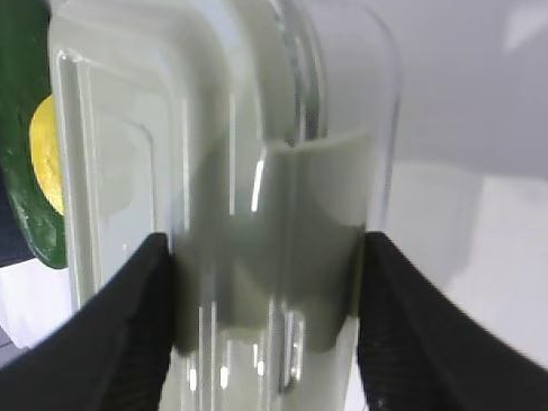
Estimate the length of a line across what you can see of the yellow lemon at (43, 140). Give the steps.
Actual size ≈ 4.6 cm
Endpoints: (40, 103), (49, 202)
Apparent size = sqrt((49 - 40)^2 + (202 - 103)^2) = 99 px
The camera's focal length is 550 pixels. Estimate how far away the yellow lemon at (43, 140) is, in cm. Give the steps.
Distance = focal length * actual size / apparent size = 550 * 4.6 / 99 = 25.6 cm
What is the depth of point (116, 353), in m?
0.076
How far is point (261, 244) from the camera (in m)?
0.096
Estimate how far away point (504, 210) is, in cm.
13.1
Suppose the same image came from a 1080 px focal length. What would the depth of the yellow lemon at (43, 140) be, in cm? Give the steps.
Distance = focal length * actual size / apparent size = 1080 * 4.6 / 99 = 50.2 cm
